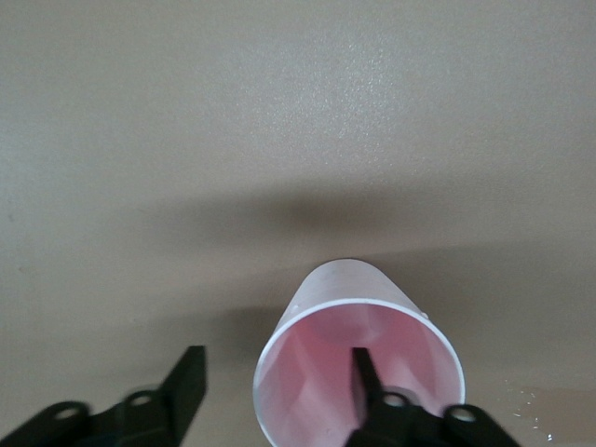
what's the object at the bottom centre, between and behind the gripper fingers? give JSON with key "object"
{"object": "cup"}

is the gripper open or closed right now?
The gripper is open.

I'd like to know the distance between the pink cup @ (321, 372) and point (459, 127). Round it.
14 cm.

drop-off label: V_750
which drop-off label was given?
V_750

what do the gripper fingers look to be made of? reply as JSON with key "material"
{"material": "black plastic"}

